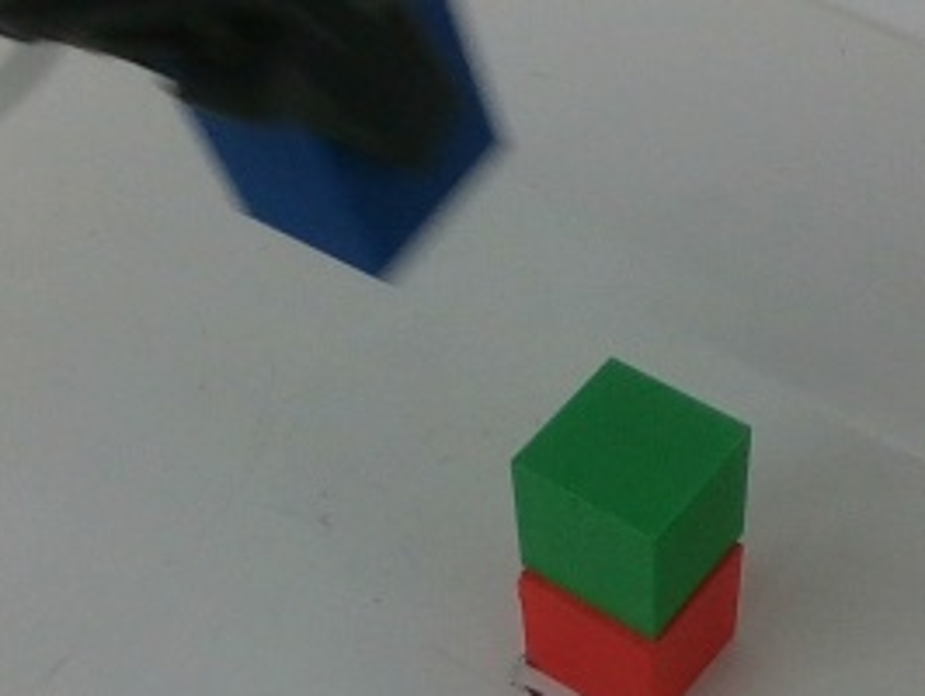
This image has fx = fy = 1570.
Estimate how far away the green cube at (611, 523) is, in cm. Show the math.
Physical size ≈ 6.6 cm
Endpoints: (570, 593), (686, 399)
Size in pixels = √((686 − 570)² + (593 − 399)²) = 226 px
Distance = focal length × physical size / size in pixels = 1570 × 6.6 / 226 = 45.8 cm
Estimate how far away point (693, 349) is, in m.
0.59
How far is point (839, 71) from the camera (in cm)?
68.6
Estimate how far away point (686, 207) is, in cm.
63.9
